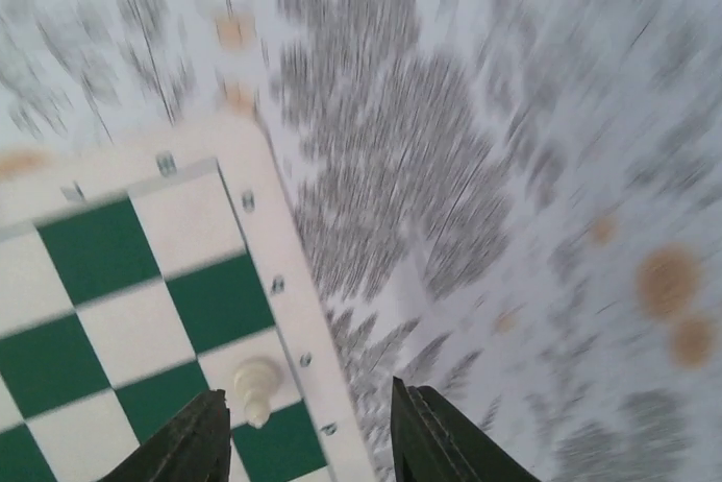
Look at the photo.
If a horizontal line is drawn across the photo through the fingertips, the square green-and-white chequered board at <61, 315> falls above it.
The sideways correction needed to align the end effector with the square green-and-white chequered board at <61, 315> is 10.5 cm left.
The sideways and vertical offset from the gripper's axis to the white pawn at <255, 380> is 2.9 cm left and 6.4 cm down.
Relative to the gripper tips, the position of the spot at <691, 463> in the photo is lower.
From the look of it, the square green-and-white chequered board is 17.9 cm from the camera.
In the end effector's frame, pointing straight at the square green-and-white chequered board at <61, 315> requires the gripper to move down.
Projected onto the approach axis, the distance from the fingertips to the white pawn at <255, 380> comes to 8.3 cm.
